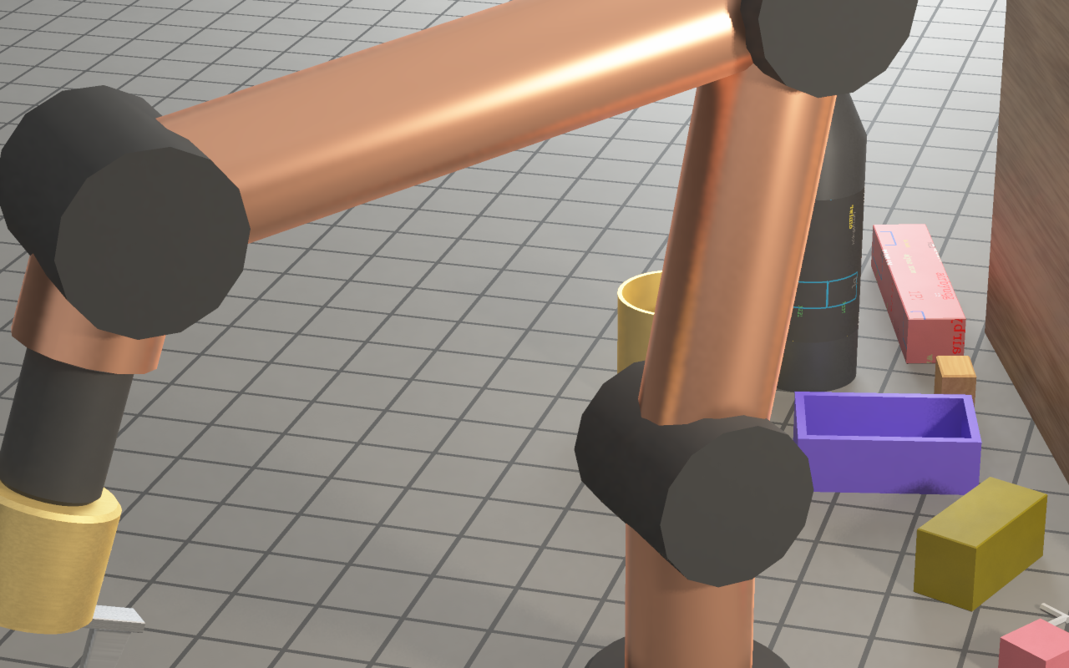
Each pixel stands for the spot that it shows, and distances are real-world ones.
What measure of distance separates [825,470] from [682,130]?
0.750 metres

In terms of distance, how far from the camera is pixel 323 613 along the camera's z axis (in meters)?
1.627

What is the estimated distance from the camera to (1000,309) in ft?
6.448

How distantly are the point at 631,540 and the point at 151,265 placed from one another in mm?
357

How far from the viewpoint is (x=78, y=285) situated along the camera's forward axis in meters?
1.193

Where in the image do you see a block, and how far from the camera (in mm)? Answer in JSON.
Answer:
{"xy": [955, 376], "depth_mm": 1867}

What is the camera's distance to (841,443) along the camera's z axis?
5.768 feet

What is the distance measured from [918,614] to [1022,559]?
90mm

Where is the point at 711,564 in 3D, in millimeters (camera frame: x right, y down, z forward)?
(94, 123, 1399)

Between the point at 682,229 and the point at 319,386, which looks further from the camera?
the point at 319,386

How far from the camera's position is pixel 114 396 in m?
1.248

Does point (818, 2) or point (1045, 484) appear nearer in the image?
point (818, 2)

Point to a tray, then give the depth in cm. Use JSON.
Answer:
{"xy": [889, 442], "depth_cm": 175.5}

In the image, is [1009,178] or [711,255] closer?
[711,255]

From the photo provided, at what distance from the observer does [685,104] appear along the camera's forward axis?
2529 millimetres

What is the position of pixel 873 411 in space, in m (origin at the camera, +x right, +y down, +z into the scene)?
(0.236, 0.054, 1.824)

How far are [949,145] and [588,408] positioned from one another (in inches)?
41.34

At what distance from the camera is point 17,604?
1.247 metres

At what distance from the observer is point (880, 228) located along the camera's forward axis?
6.960 feet
